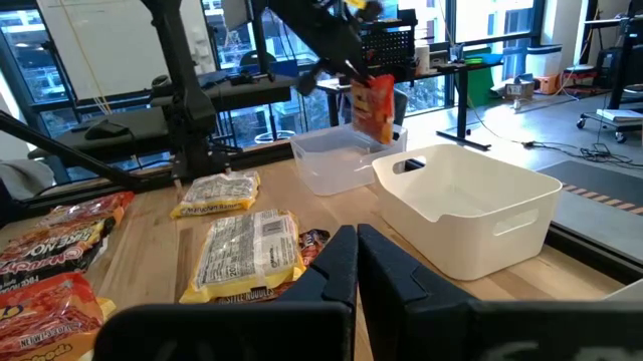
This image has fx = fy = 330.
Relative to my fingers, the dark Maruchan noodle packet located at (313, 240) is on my left.
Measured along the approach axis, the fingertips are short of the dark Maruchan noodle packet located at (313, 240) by 23.1 centimeters.
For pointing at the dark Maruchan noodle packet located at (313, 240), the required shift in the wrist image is down.
